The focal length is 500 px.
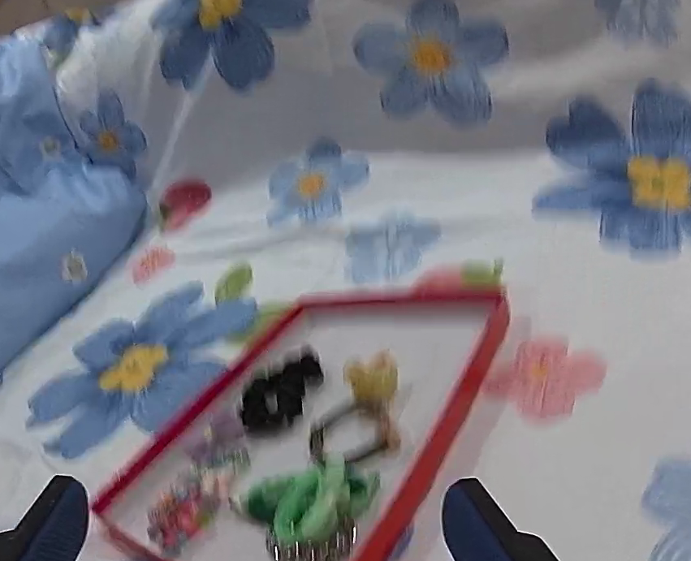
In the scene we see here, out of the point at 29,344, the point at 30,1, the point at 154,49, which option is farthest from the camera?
the point at 30,1

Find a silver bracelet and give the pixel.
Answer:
(308, 551)

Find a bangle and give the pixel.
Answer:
(365, 405)

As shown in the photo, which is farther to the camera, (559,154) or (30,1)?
(30,1)

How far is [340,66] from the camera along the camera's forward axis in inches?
23.02

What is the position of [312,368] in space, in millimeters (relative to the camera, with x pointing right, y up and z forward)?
(-26, -69, 391)

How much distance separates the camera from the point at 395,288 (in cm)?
48.7

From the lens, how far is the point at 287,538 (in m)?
0.239

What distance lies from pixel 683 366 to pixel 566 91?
0.359 meters

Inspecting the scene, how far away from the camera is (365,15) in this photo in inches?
21.70

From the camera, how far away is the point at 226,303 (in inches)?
21.81

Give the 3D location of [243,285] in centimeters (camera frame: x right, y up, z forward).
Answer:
(-11.9, -0.5, 57.6)

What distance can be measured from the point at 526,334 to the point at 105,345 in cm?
47.6

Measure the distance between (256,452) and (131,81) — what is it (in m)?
0.646

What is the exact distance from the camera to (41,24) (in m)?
0.885

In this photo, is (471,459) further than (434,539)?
Yes

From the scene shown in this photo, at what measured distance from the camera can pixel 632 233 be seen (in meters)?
0.404

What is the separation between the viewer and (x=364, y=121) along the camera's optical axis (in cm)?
60.7

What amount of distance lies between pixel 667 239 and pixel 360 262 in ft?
1.060

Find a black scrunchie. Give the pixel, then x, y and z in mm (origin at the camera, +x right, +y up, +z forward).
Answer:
(280, 393), at (-49, -87, 377)

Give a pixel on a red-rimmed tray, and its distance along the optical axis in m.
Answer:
(463, 389), 0.296 m
